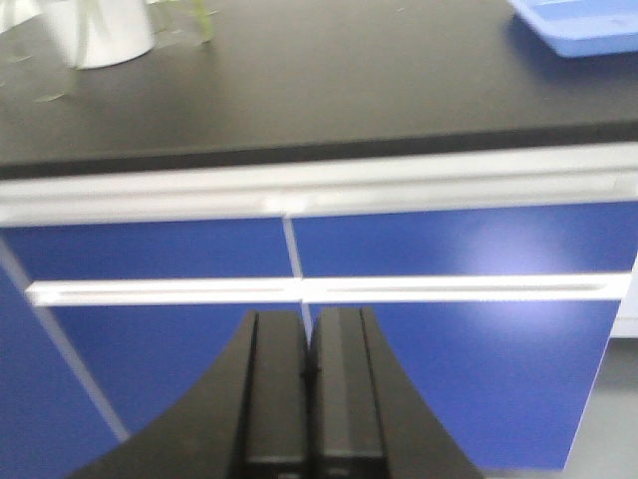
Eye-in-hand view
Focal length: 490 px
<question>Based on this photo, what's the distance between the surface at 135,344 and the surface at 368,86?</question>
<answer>approximately 48.4 cm</answer>
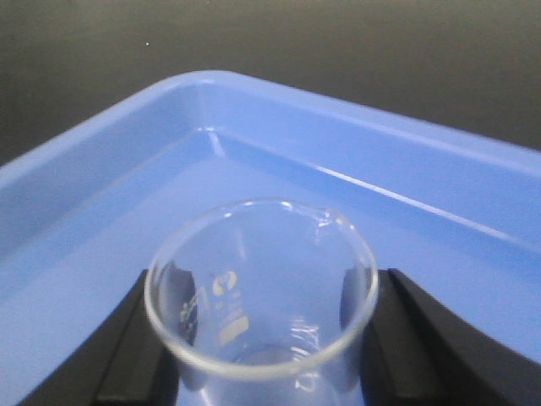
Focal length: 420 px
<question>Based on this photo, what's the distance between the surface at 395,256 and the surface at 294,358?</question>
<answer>approximately 7.4 cm</answer>
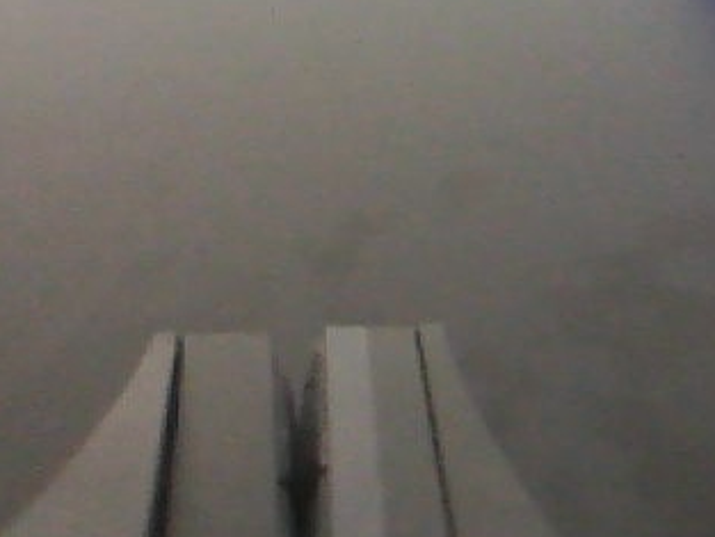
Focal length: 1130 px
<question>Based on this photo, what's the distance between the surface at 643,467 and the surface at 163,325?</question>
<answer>approximately 12.6 cm</answer>
